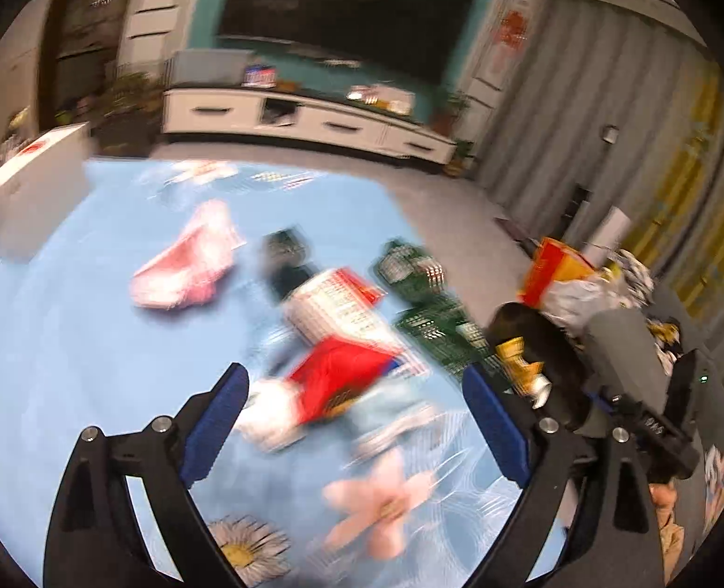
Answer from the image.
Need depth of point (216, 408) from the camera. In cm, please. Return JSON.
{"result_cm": 8.0}
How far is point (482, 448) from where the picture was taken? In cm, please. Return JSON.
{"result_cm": 23.3}
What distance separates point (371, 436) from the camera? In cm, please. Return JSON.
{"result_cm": 18.1}
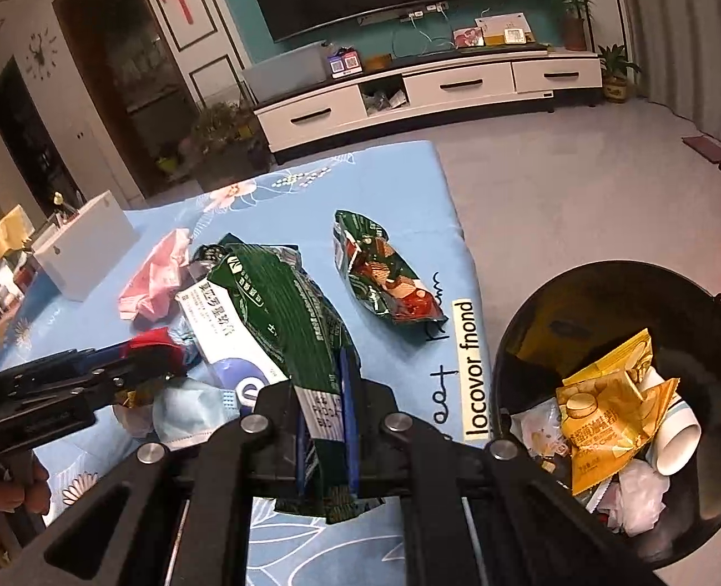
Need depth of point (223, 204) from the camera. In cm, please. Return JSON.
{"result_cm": 53.6}
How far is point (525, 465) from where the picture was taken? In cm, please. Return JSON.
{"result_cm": 6.7}
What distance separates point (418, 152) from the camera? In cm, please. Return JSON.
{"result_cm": 46.2}
